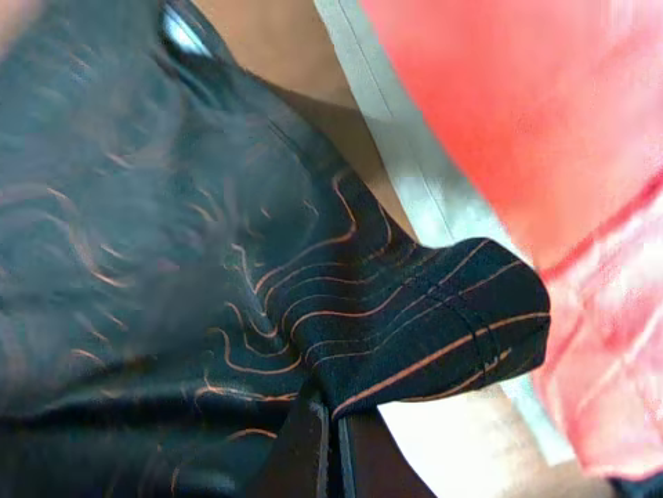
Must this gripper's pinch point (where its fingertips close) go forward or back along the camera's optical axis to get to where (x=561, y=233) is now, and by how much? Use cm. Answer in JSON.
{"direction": "forward", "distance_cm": 16.5}

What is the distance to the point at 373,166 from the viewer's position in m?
0.322

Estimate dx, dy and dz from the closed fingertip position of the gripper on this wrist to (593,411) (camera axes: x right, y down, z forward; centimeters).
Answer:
(13.6, 4.9, 13.5)

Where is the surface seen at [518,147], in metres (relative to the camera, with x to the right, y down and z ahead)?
(0.115, -0.062, 0.274)

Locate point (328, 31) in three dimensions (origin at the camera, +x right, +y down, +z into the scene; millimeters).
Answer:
(-3, -165, 338)

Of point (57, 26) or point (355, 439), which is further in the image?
point (57, 26)

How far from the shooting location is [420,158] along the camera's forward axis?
0.298 metres

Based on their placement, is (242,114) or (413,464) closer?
(413,464)

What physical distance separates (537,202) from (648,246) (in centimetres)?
6.2

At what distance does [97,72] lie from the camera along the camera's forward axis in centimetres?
37.3

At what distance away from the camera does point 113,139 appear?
1.192ft

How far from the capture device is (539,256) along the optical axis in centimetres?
26.3

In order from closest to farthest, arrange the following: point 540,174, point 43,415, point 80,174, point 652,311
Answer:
point 652,311 → point 540,174 → point 43,415 → point 80,174

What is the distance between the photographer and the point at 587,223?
25.6 centimetres

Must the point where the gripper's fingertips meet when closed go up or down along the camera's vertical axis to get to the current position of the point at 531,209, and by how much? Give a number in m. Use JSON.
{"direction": "up", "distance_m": 0.058}

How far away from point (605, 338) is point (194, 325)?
270 mm

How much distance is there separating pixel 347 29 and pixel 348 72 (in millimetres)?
31

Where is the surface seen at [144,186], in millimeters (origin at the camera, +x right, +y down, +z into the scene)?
(-147, -50, 351)

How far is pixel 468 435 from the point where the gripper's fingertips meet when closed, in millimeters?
236

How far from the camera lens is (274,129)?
0.334 metres

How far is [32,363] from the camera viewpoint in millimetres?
355

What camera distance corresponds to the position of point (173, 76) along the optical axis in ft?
1.162

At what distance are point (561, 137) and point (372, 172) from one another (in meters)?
0.122

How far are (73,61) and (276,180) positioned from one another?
0.219 metres

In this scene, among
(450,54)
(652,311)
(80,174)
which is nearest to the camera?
(652,311)

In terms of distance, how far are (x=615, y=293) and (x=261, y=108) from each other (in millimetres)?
264

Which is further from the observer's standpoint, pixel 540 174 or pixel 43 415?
pixel 43 415
